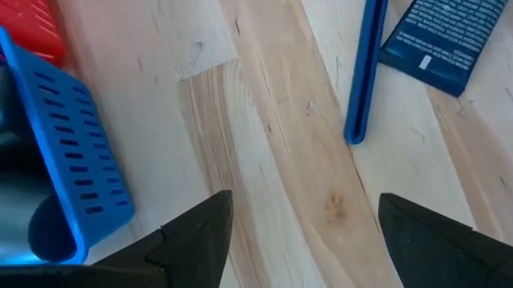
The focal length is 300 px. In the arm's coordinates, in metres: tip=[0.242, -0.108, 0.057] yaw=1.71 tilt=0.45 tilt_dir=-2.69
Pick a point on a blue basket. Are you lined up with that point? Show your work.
Blue basket: at (83, 158)
Spot straight below the gripper: (313, 193)
Error right in the picture ≈ -0.114 m
Error up in the picture ≈ 0.019 m
Picture right, in the arm's axes = (cos(yaw), sin(yaw)) = (cos(1.71), sin(1.71)) = (-0.139, 0.990)
Picture up, in the arm's axes = (-sin(yaw), cos(yaw)) = (-0.990, -0.139)
Move = error right × picture right + error up × picture up = -0.114 × (-0.139, 0.990) + 0.019 × (-0.990, -0.139) = (-0.003, -0.116) m
Target = tip + move = (0.242, -0.108) + (-0.003, -0.116) = (0.239, -0.224) m
Length of the move = √((-0.003)² + (-0.116)²) = 0.116 m
Lined up (within 0.02 m)? 0.116 ≥ 0.02, so no
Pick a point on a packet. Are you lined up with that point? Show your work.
Packet: at (448, 29)
Spot straight below the gripper: (313, 193)
Error right in the picture ≈ 0.068 m
Error up in the picture ≈ 0.081 m
Picture right, in the arm's axes = (cos(yaw), sin(yaw)) = (cos(1.71), sin(1.71)) = (-0.139, 0.990)
Picture up, in the arm's axes = (-sin(yaw), cos(yaw)) = (-0.990, -0.139)
Move = error right × picture right + error up × picture up = 0.068 × (-0.139, 0.990) + 0.081 × (-0.990, -0.139) = (-0.090, 0.056) m
Target = tip + move = (0.242, -0.108) + (-0.090, 0.056) = (0.152, -0.052) m
Length of the move = √((-0.090)² + 0.056²) = 0.106 m
Lined up (within 0.02 m)? 0.106 ≥ 0.02, so no
